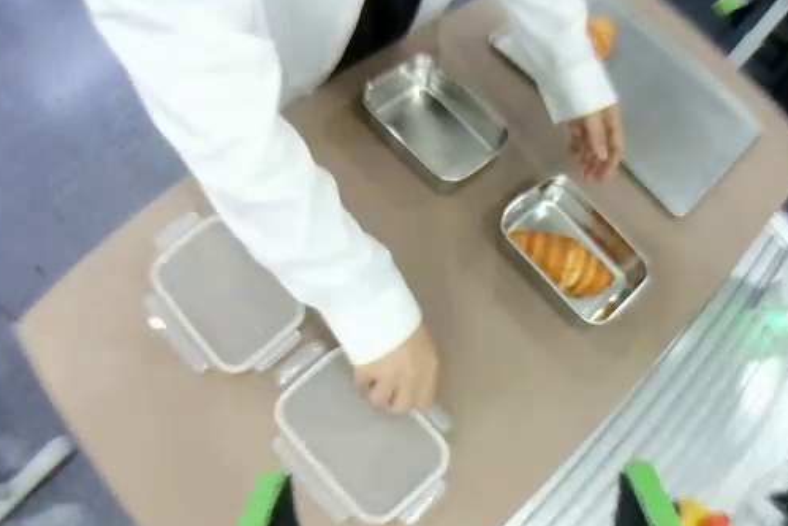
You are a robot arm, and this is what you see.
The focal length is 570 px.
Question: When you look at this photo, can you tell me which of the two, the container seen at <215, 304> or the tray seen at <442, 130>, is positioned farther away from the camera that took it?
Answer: the tray

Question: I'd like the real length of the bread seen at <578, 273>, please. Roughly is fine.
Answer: 0.11 metres

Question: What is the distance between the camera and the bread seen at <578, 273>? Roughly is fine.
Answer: 0.70 metres

